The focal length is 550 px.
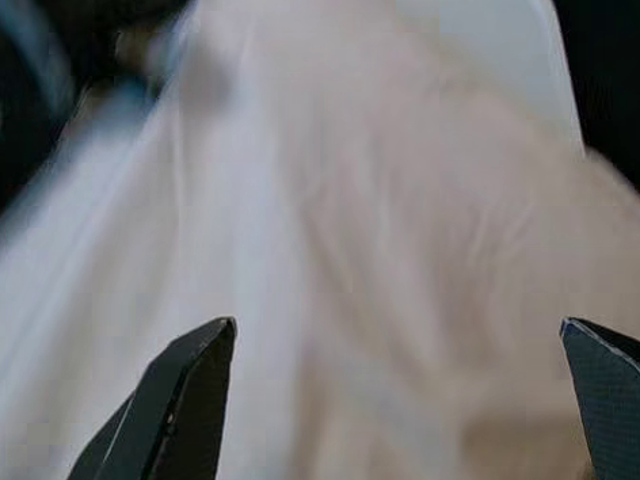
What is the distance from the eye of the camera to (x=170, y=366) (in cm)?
8.9

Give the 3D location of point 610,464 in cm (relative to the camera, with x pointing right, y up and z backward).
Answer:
(4.9, -3.8, -8.7)

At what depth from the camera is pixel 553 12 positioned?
14.20 inches

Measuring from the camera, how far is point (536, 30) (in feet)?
1.172

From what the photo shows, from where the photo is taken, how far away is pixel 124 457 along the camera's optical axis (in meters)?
0.072

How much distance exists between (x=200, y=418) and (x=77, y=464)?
19 millimetres

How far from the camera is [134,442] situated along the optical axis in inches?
2.91

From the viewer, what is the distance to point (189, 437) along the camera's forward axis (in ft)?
0.268

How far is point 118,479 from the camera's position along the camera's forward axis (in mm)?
69

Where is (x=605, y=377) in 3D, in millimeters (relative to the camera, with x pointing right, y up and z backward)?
(49, -24, -90)

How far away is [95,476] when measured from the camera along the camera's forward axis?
7.1 cm

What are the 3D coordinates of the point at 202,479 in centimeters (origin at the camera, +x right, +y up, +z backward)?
(-1.9, -3.8, -8.7)

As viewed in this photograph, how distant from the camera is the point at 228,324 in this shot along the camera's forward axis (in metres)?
0.107
